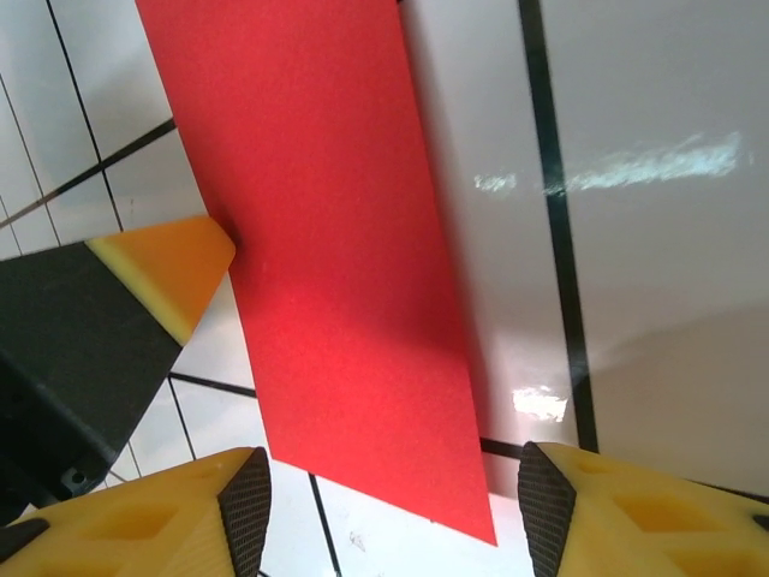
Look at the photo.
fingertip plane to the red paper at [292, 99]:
61 millimeters.
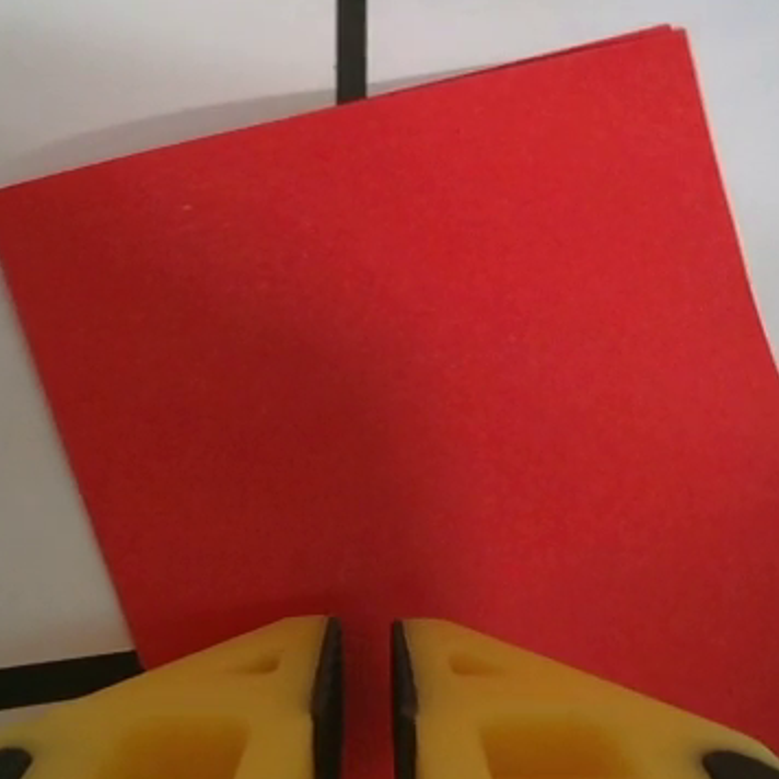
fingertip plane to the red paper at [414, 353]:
20 millimeters.
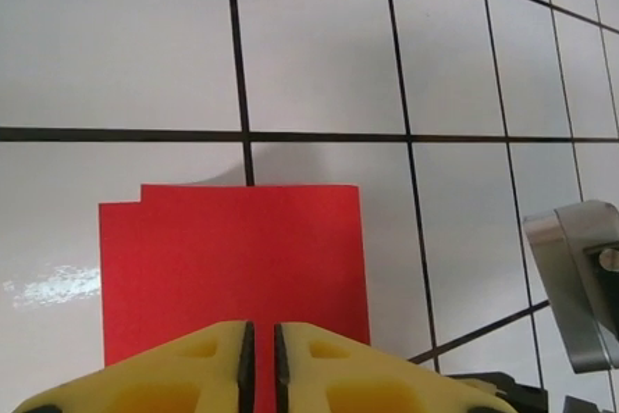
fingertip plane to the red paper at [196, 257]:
76 millimeters.
